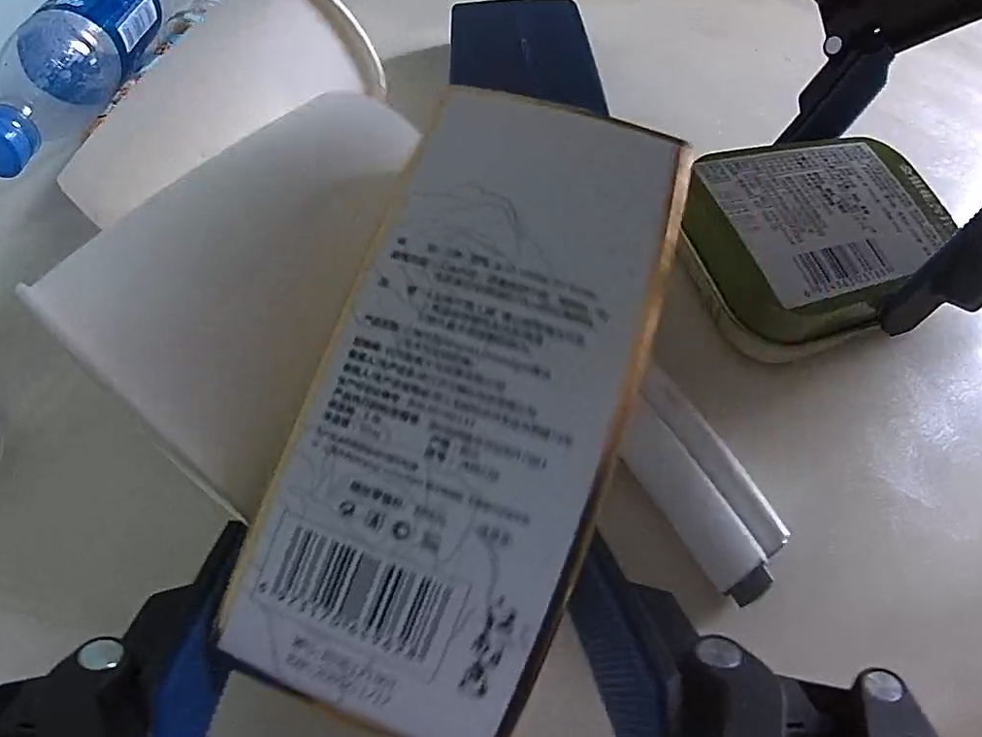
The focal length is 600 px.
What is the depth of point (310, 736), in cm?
11.1
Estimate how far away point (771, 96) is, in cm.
17.1
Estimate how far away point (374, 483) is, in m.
0.083
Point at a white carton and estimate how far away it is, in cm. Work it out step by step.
Pixel: (467, 411)
Edges: (323, 353), (611, 468)
Size in pixels = √((611 - 323)² + (468 - 353)²) = 310 px
Actual size ≈ 4.5 cm
Distance = focal length · actual size / size in pixels = 600 · 4.5 / 310 = 8.7 cm
